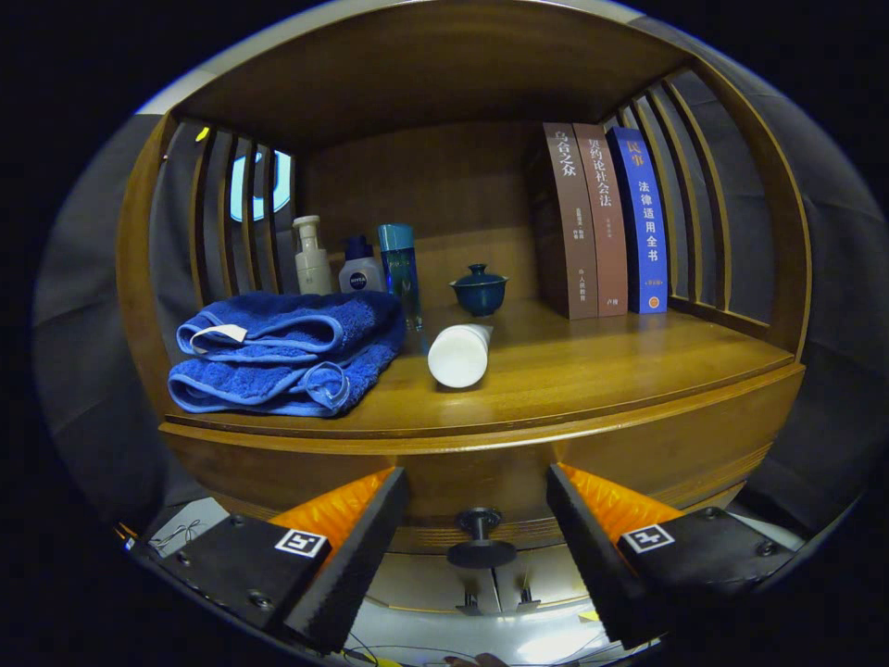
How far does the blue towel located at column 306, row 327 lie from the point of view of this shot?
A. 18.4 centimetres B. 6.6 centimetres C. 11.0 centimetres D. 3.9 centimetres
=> A. 18.4 centimetres
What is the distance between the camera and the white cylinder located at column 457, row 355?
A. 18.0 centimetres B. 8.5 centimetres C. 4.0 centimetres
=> A. 18.0 centimetres
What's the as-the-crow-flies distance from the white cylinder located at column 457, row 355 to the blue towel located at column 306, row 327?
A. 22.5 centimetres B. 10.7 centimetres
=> B. 10.7 centimetres
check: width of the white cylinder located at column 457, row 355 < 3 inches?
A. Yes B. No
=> A. Yes
